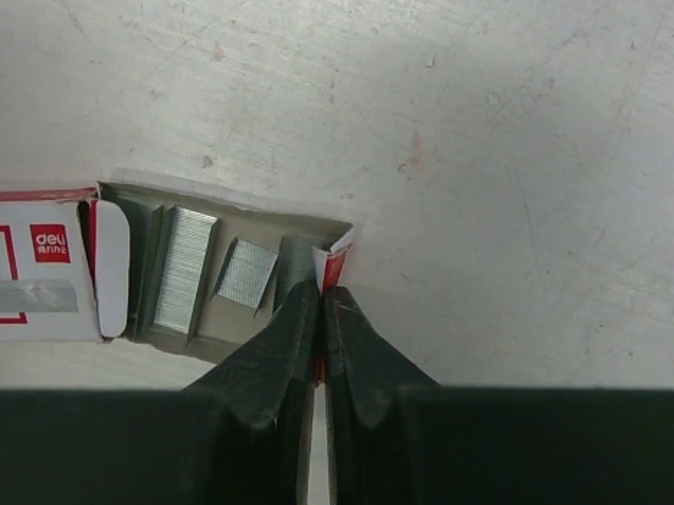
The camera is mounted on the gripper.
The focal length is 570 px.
Tell which is farther away: the spot at (598, 64) or the spot at (488, 324). spot at (488, 324)
Give me the depth of the spot at (427, 266). (in centimetres) Digits only. 14.7
For this image, determine the depth of the spot at (234, 124). (in centimetres) Digits only. 13.8
how far away is the spot at (488, 324) from the spot at (329, 261)
(in centimetres) Digits only. 4.6
what is distance between the spot at (579, 68) and the spot at (141, 256)
(in centimetres) Digits only. 11.6
Work out how far the spot at (579, 68) is from the camera's viewpoint. (in centimetres) Digits only. 12.9
